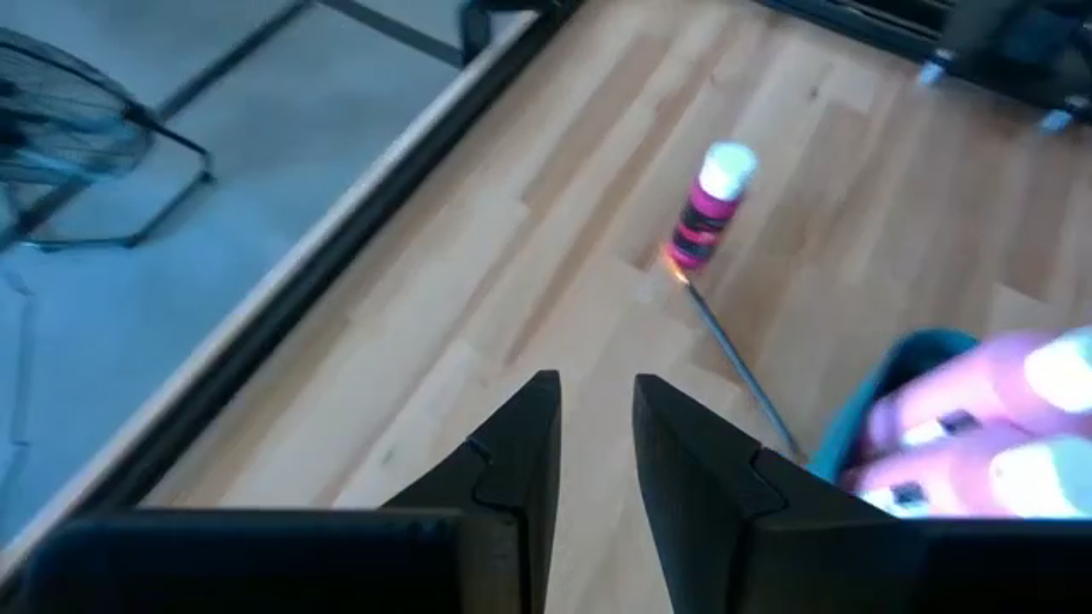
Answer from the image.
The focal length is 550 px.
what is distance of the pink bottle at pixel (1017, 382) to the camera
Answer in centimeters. 21.4
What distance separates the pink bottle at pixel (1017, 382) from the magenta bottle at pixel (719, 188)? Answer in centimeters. 17.2
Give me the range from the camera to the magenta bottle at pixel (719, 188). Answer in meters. 0.325
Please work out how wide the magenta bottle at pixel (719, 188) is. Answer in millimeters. 30
